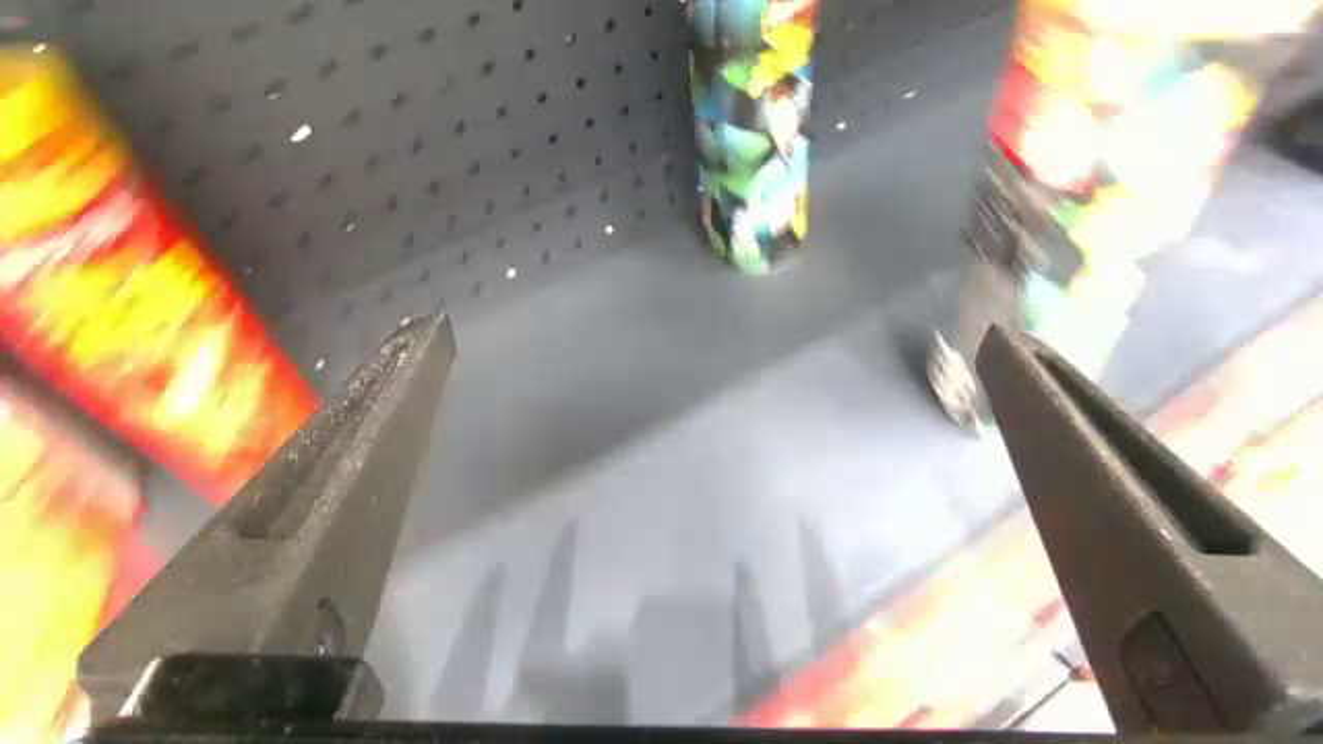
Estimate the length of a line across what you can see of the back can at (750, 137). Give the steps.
True span ≈ 6.3 cm
Opposite edges: (695, 137), (807, 137)
Span in pixels = 807 − 695 = 112 px
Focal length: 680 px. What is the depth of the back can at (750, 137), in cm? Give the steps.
Distance = focal length × true span ÷ span in pixels = 680 × 6.3 ÷ 112 = 38.2 cm
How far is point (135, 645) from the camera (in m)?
0.065
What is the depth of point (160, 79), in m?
0.281
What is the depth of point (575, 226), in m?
0.436
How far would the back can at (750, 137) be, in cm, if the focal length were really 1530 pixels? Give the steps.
Distance = focal length × true span ÷ span in pixels = 1530 × 6.3 ÷ 112 = 86.1 cm
